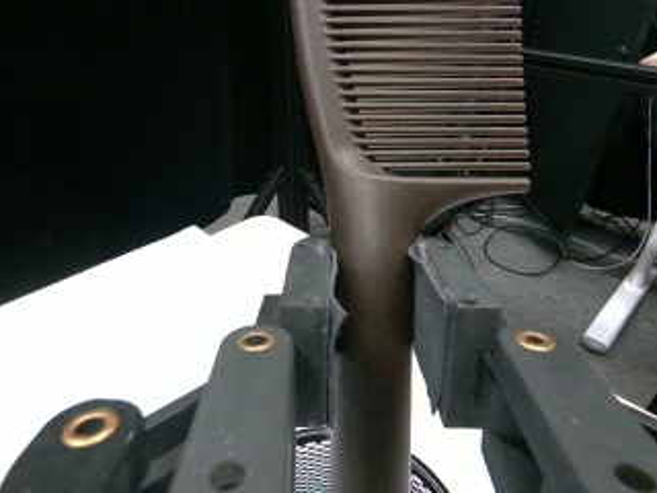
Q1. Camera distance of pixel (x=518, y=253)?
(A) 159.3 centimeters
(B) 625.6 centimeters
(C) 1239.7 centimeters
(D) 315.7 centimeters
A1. A

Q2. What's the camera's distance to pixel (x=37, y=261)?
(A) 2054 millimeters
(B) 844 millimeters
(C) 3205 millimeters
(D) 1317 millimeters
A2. B

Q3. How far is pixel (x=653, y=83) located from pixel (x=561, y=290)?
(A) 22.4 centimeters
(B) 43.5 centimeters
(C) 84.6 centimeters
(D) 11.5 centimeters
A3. C

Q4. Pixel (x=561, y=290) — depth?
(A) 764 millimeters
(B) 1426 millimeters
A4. B

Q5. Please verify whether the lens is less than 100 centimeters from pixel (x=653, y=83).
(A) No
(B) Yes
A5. B

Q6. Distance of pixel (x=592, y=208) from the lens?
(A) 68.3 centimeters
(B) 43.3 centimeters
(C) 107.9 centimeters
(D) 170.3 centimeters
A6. D

